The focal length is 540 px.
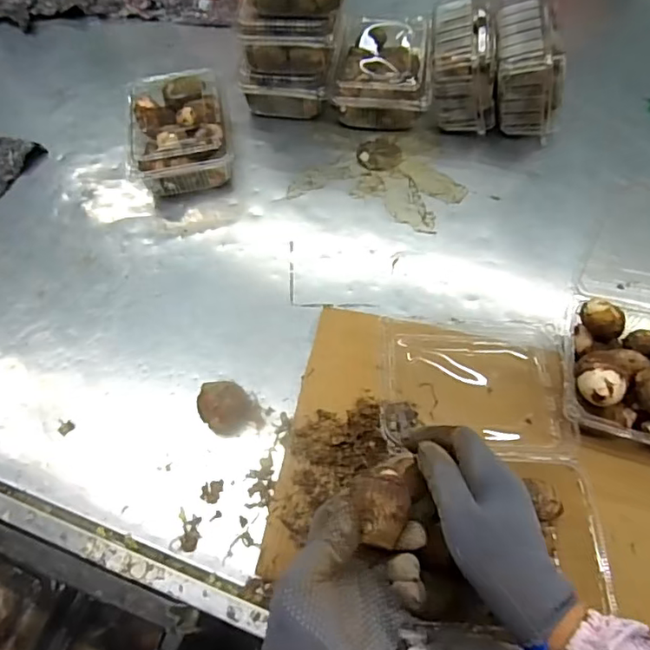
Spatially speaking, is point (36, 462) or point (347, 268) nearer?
point (36, 462)

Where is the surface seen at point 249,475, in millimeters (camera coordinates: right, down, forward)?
(-72, 141, 519)

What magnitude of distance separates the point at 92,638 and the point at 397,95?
687mm

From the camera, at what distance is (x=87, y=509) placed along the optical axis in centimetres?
50.4

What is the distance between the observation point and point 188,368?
1.887 feet

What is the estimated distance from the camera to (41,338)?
1.935 feet

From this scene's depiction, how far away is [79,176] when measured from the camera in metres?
0.690

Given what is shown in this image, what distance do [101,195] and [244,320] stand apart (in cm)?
26.8

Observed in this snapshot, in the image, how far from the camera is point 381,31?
726 millimetres

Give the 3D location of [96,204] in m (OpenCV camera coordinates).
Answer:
(-0.292, -0.154, 0.672)

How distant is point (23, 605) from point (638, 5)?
113.8cm

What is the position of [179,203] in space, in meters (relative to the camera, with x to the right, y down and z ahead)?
(-0.188, -0.156, 0.680)

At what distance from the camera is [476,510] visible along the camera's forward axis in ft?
1.215

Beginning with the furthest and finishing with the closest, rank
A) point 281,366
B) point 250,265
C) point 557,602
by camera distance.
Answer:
point 250,265
point 281,366
point 557,602

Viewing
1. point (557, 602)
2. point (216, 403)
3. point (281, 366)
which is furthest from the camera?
point (281, 366)

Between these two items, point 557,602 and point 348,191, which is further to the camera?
point 348,191

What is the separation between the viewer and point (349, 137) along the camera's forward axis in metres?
0.723

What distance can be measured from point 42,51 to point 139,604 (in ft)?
2.631

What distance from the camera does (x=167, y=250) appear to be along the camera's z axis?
64.1 centimetres

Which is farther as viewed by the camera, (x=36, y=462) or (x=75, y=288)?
(x=75, y=288)

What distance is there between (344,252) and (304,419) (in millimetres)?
208

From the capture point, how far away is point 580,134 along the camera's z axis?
2.388ft

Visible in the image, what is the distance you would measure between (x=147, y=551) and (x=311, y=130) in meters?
0.547
